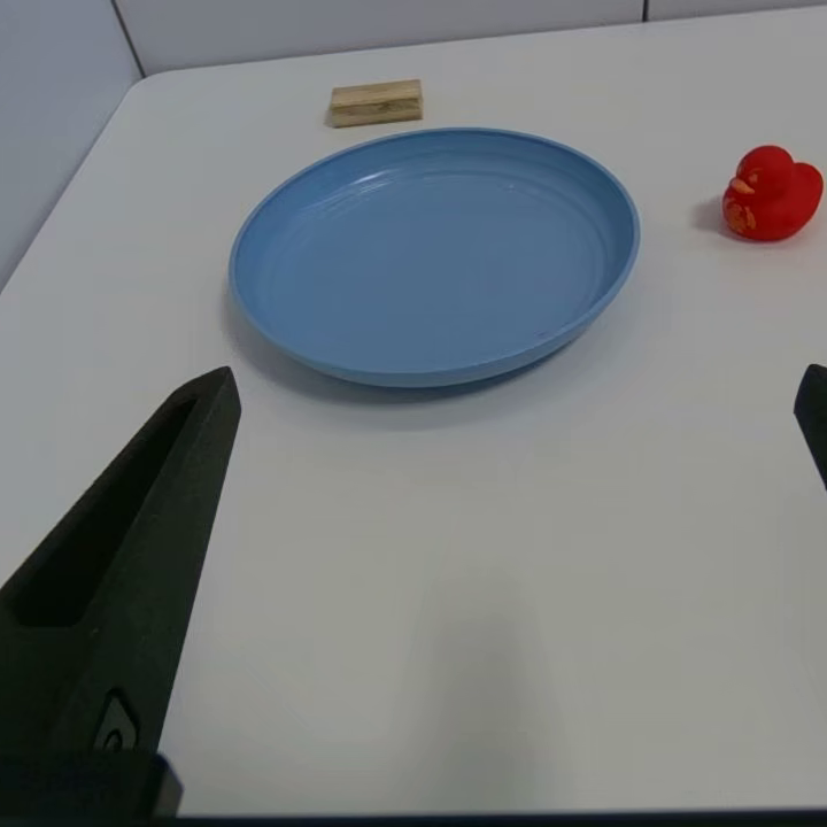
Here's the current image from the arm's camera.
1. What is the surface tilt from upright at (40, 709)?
74 degrees
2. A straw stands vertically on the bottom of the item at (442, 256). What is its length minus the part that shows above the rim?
2.1 centimetres
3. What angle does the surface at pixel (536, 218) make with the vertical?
87 degrees
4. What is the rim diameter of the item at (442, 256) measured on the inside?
18.8 centimetres
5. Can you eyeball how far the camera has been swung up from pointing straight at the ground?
44 degrees
